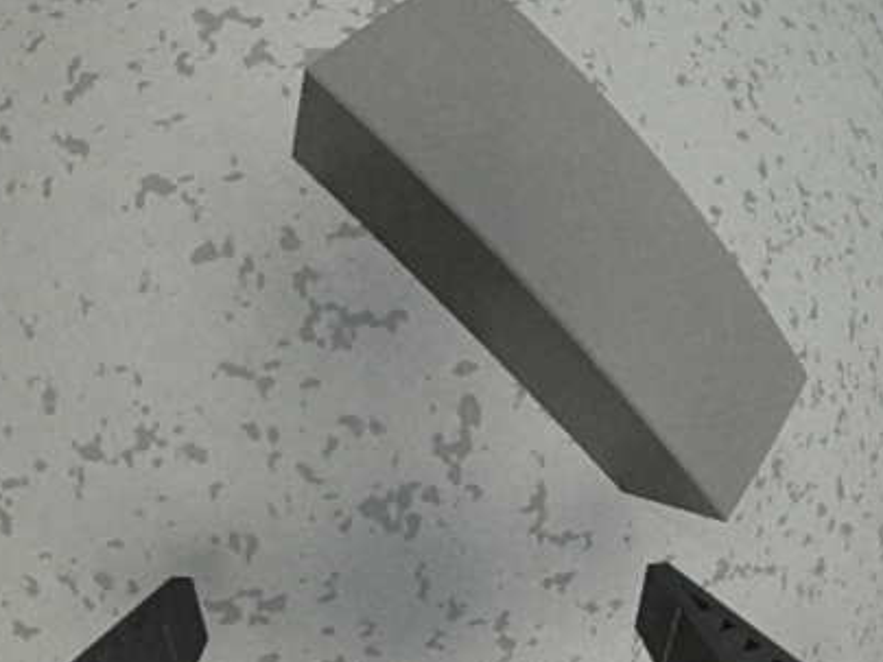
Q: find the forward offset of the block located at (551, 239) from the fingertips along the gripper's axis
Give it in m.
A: 0.013 m
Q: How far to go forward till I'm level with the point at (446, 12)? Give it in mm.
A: 20 mm
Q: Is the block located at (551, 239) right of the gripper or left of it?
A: right
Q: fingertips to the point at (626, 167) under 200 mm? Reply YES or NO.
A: YES
